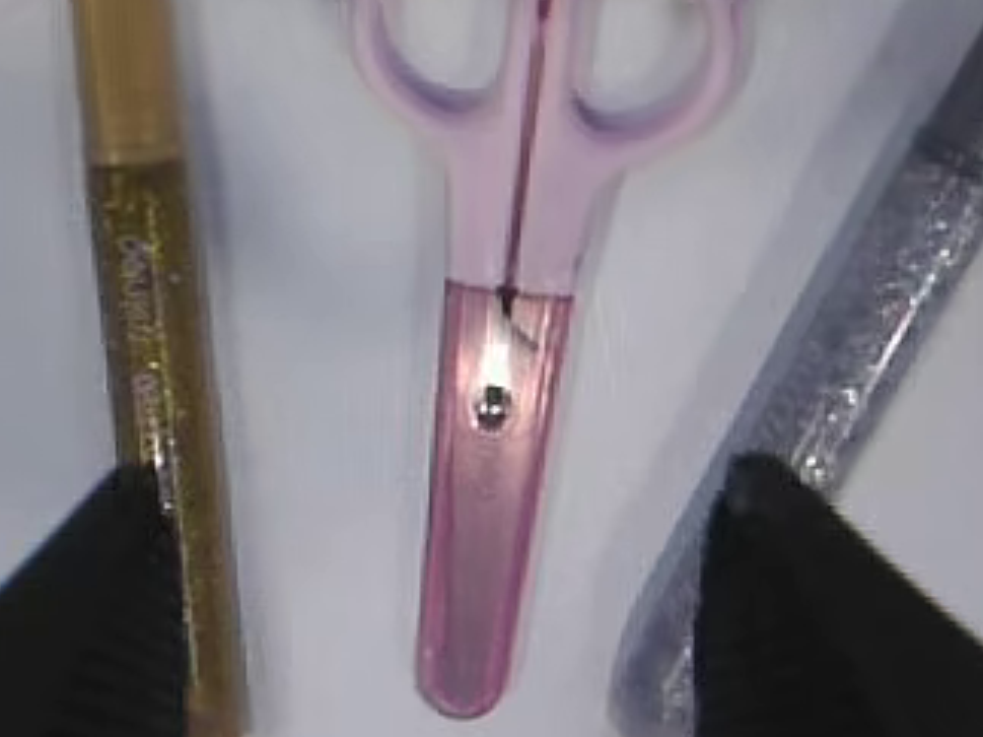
Q1. Which way should the gold glue tube at column 150, row 309 slide to reach the farther side edge of the photo, right or left?
A1. right

Q2. Sliding the pink scissors at column 537, row 156 toward the gold glue tube at column 150, row 309? Push it right or left, as the camera sees it?
A2. left

Q3. If you read the image row by row starting at the bottom edge, which of the pink scissors at column 537, row 156 or the gold glue tube at column 150, row 309 comes up first?
A3. the gold glue tube

